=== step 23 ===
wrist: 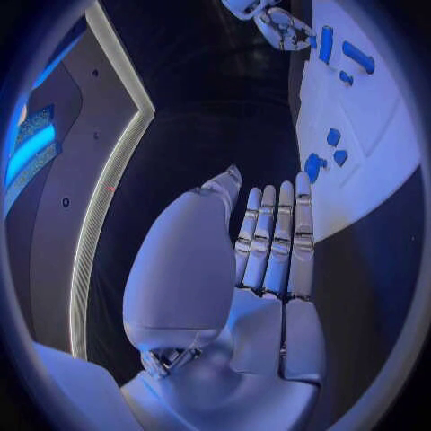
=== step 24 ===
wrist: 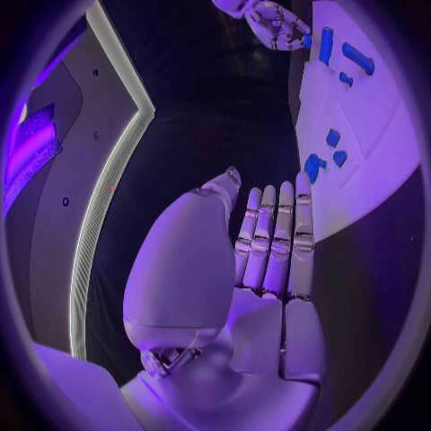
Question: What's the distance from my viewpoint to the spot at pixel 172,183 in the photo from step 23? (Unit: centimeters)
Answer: The camera is 83.9 centimeters from the spot at pixel 172,183 in the photo from step 23.

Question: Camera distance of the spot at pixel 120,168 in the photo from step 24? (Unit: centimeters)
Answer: About 105.8 centimeters.

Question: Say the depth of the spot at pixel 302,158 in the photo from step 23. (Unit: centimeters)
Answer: 31.1 centimeters, roughly.

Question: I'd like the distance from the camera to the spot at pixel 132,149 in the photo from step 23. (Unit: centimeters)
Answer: 116.4 centimeters, roughly.

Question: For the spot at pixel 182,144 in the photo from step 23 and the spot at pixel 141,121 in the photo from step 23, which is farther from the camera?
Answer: The spot at pixel 141,121 in the photo from step 23.

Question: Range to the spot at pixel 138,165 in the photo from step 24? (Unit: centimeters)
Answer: It's roughly 104.7 centimeters from the lens.

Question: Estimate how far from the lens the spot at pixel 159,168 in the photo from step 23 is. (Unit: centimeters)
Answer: 93.3 centimeters from the camera.

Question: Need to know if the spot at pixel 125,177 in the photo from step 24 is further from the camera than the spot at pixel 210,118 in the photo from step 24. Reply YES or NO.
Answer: YES

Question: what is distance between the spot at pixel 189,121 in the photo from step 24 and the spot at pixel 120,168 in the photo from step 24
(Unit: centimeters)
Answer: Looks like 87.0 centimeters.

